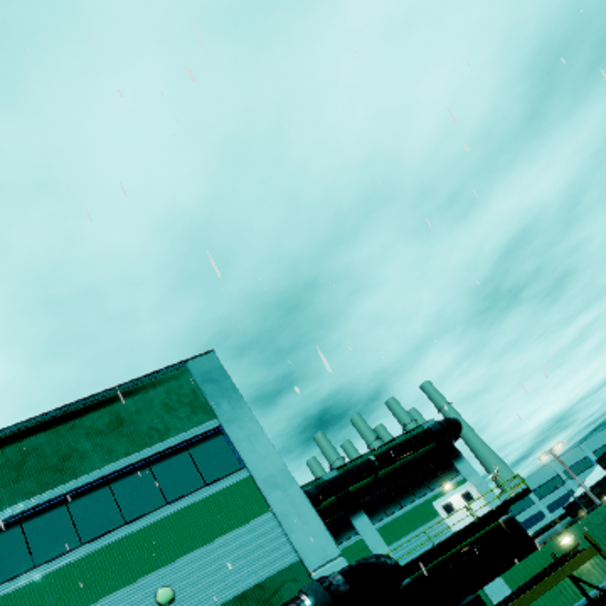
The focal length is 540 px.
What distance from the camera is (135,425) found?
15171 millimetres

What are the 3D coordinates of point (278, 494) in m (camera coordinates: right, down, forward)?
(-0.69, 5.30, 13.98)

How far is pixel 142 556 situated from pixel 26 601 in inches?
109

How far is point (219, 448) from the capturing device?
15.1 metres

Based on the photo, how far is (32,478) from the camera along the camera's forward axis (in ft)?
44.8

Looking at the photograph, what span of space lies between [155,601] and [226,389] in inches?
250

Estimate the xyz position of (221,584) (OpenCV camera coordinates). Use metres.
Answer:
(-2.05, 7.05, 12.32)

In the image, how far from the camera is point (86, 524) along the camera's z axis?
1309 cm

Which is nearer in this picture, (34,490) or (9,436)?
(34,490)

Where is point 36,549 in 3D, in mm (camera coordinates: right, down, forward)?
(-6711, 6237, 12498)

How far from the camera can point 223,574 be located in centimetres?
1249

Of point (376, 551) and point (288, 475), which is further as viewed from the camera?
point (376, 551)

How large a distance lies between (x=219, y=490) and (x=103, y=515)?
3084mm

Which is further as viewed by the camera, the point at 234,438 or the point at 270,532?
the point at 234,438

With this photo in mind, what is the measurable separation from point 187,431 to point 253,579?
4.66 metres

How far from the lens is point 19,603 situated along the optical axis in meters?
11.5

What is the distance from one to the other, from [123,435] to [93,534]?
290cm

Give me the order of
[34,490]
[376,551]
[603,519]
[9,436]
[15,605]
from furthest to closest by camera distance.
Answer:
[376,551]
[603,519]
[9,436]
[34,490]
[15,605]

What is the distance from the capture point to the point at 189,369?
54.5 feet

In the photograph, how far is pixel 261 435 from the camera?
1521cm

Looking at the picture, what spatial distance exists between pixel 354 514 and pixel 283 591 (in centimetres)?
1880

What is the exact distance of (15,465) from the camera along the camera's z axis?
13868 millimetres

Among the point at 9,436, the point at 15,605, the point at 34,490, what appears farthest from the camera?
the point at 9,436
